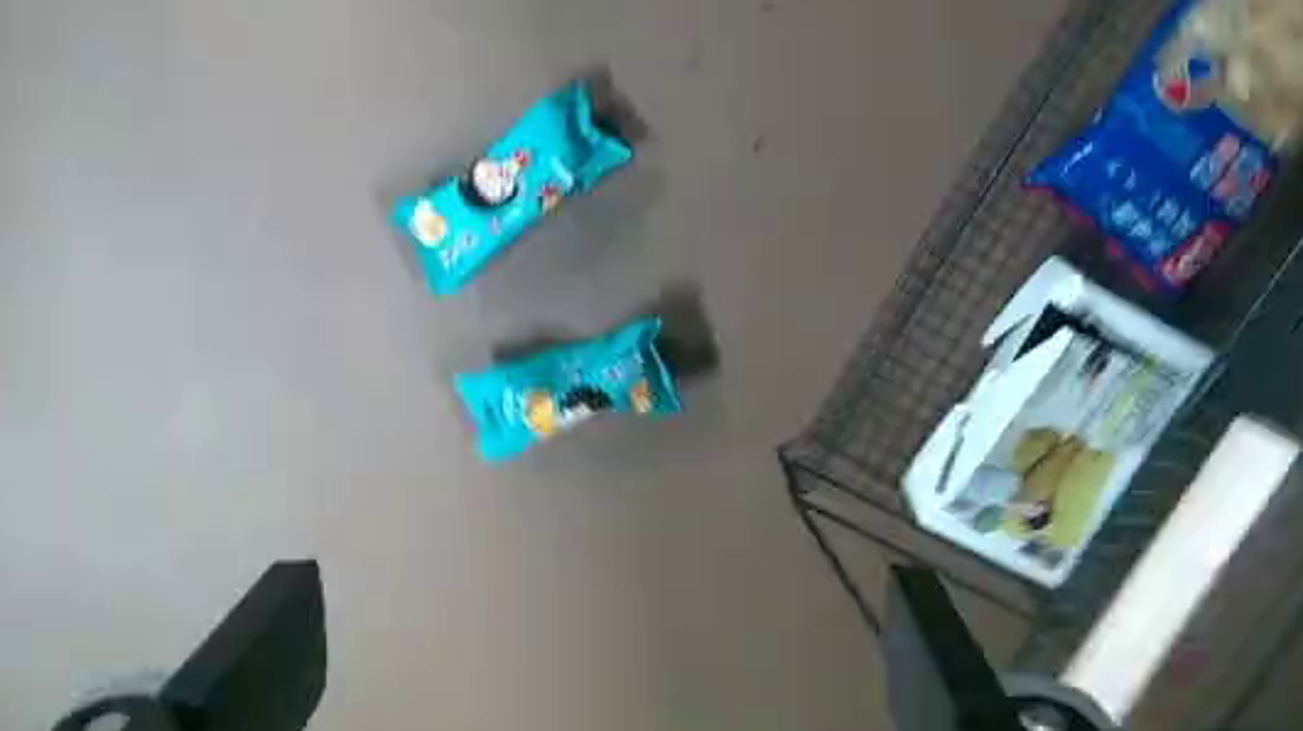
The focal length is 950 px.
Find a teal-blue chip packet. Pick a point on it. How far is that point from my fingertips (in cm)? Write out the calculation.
Where the fingertips would meet: pixel (611, 572), depth ≈ 15.6 cm
Teal-blue chip packet: pixel (526, 401), depth ≈ 51.3 cm
Forward = object depth - fingertip depth = 51.3 - 15.6 = 35.7 cm
Right of the fingertips ≈ -6.5 cm
Down from the fingertips ≈ 3.3 cm
Total distance = sqrt(forward^2 + right^2 + down^2) = sqrt(35.7^2 + (-6.5)^2 + 3.3^2) = 36.4 cm
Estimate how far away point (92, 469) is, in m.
0.567
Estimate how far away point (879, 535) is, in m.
0.564
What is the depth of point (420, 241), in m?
0.505
